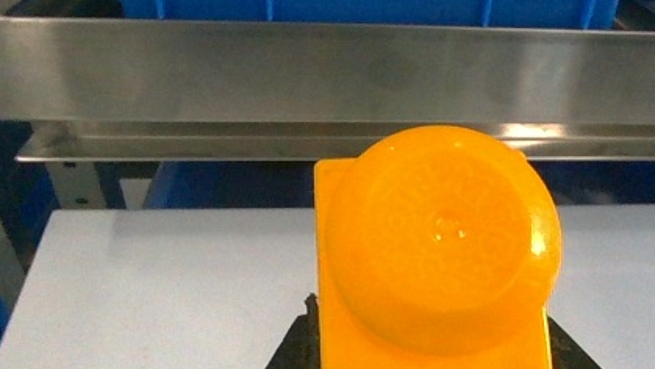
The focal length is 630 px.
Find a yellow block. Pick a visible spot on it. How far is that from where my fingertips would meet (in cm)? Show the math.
Where the fingertips would meet: pixel (419, 345), depth ≈ 10.0 cm
Yellow block: pixel (438, 238), depth ≈ 7.1 cm
Ahead = object depth - fingertip depth = 7.1 - 10.0 = -2.9 cm
Right of the fingertips ≈ 0.0 cm
Down from the fingertips ≈ -1.9 cm
Total distance = sqrt(ahead^2 + right^2 + down^2) = sqrt((-2.9)^2 + 0.0^2 + (-1.9)^2) = 3.5 cm
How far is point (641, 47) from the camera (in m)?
0.39
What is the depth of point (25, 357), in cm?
40.5
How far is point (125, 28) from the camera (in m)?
0.36
